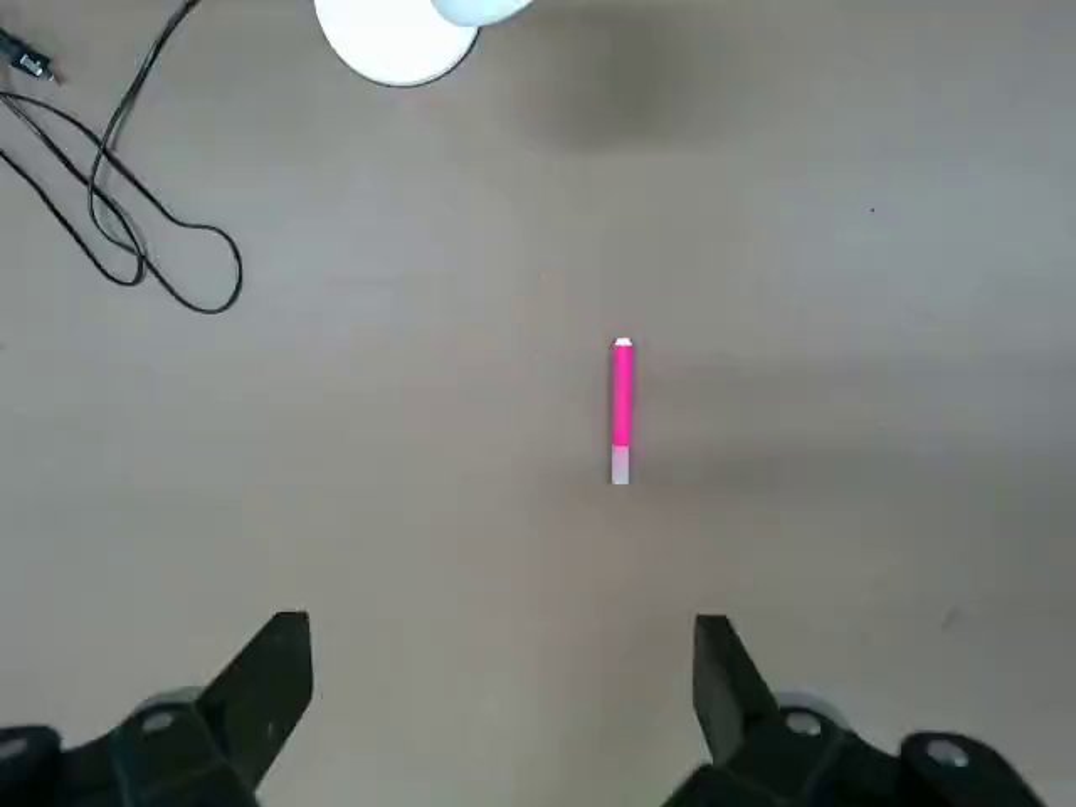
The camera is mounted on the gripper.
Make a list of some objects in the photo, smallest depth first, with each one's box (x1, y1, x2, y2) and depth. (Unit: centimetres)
white round object: [314, 0, 479, 87], 53.9 cm
black cable: [0, 0, 244, 314], 57.1 cm
pink marker: [612, 338, 634, 486], 57.8 cm

